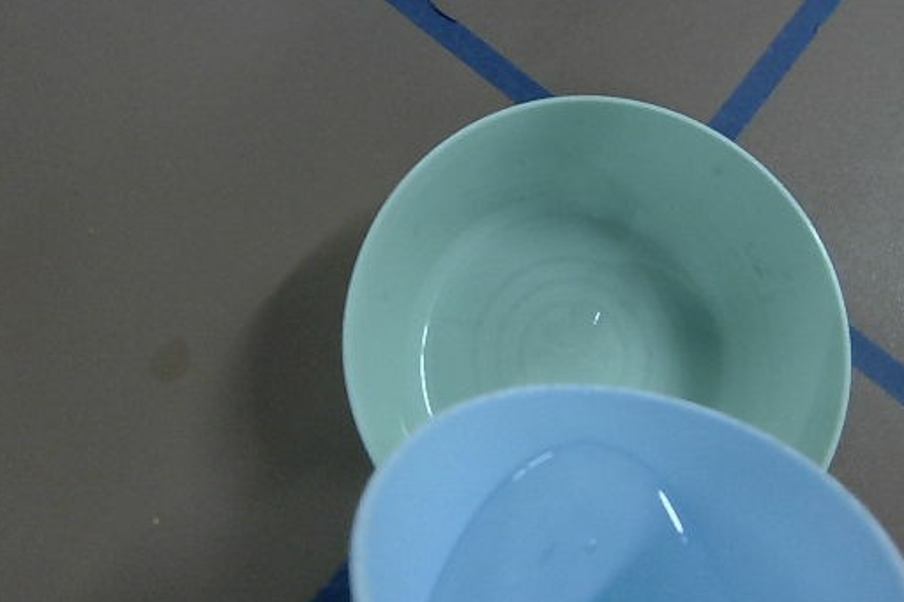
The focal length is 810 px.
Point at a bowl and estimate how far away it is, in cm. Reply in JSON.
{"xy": [580, 240], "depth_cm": 23.6}
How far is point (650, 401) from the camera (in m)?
0.155
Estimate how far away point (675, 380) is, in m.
0.227
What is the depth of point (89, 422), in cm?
22.0
